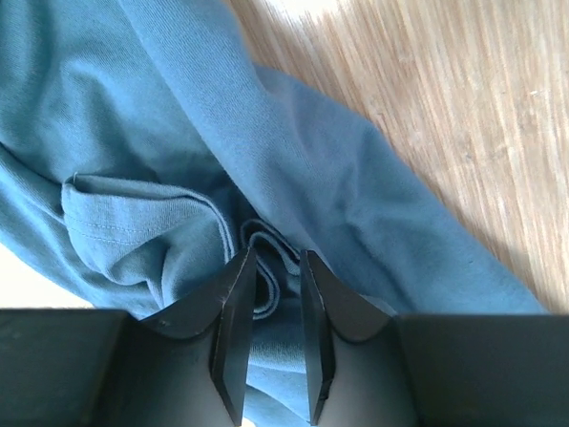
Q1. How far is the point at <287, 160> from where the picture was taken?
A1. 5.4 in.

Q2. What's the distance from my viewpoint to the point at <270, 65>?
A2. 5.7 in.

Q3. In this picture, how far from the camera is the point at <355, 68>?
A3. 5.5 in.

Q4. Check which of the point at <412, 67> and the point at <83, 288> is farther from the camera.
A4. The point at <83, 288>.

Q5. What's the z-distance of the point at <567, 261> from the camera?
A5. 6.8 in.

